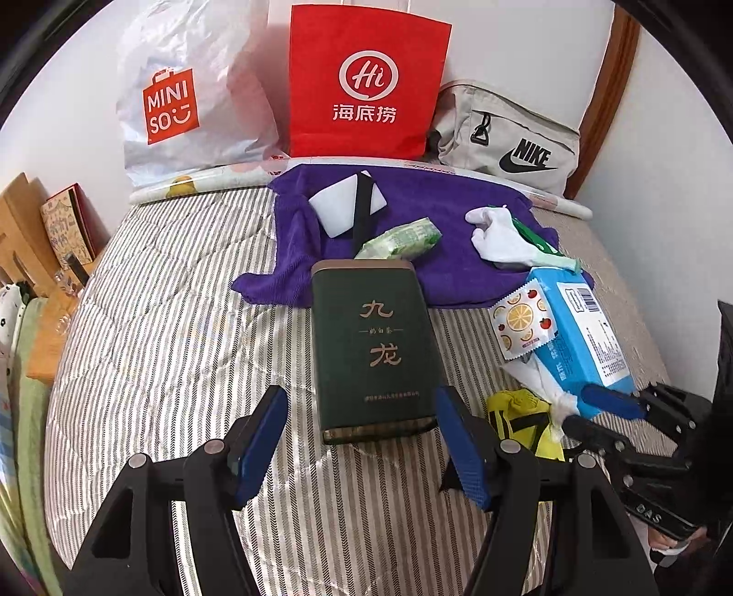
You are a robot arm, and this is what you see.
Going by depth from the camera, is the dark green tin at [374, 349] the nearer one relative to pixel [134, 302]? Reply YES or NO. YES
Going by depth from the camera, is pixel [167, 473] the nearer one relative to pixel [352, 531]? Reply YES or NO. YES
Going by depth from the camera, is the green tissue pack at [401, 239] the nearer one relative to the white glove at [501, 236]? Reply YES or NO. YES
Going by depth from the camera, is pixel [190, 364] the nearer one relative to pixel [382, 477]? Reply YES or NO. NO
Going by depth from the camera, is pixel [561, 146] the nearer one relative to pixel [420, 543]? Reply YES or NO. NO
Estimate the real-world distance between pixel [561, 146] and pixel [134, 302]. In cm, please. 74.0
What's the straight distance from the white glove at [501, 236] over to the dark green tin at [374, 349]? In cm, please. 22.4
